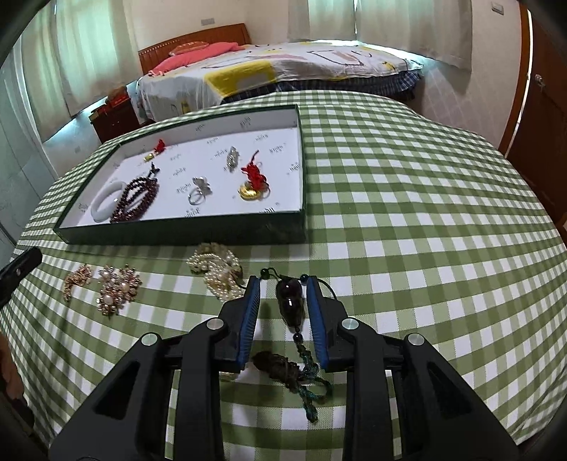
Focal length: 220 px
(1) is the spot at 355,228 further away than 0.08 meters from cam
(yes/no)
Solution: Yes.
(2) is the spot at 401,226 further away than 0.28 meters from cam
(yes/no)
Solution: No.
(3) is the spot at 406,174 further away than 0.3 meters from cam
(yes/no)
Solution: No.
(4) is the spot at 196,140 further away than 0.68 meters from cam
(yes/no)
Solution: No.
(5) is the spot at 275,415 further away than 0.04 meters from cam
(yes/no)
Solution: Yes.
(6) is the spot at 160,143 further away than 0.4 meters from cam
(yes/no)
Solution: No.
